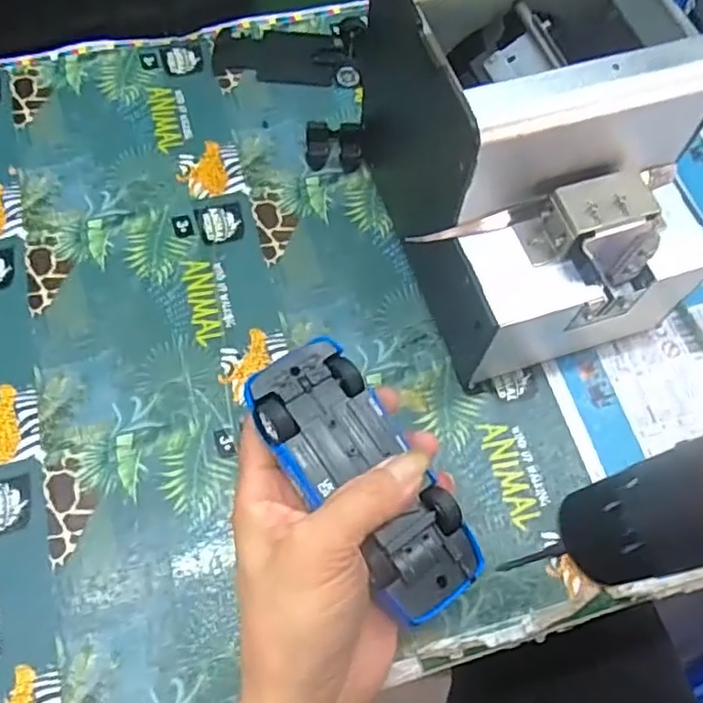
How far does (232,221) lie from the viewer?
1.329 ft

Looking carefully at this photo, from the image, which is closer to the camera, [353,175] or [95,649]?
[95,649]

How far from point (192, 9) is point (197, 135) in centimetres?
14.4

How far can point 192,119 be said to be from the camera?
17.25 inches

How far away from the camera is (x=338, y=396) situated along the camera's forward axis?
293 millimetres

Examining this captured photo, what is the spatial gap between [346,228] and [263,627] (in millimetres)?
248

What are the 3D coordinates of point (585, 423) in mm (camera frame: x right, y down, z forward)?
(131, 40, 358)

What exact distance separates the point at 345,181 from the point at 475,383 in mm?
160

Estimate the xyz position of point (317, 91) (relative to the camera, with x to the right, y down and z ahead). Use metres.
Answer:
(-0.024, -0.184, 0.450)

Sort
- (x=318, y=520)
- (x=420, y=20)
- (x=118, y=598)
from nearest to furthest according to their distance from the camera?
(x=318, y=520)
(x=420, y=20)
(x=118, y=598)

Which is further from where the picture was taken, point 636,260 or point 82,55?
point 82,55

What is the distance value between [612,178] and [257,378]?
0.625 ft

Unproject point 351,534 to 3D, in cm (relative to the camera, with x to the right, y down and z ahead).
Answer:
(0.0, 7.1, 24.8)

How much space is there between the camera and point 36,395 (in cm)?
35.3

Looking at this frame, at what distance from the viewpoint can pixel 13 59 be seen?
455 mm

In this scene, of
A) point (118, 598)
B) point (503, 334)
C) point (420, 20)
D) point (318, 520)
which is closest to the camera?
point (318, 520)

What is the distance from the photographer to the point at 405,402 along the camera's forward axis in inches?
14.15

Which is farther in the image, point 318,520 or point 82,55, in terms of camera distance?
point 82,55

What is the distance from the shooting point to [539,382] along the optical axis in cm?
36.9

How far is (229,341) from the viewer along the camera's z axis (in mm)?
372

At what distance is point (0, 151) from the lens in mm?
421

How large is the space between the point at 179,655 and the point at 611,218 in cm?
28.8

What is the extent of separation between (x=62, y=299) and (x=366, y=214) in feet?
0.632
